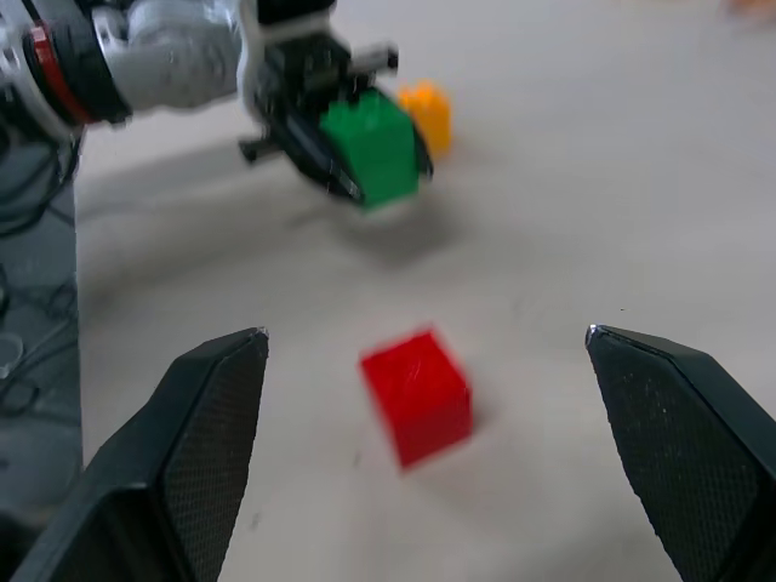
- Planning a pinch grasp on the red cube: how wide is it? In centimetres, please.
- about 2.9 centimetres
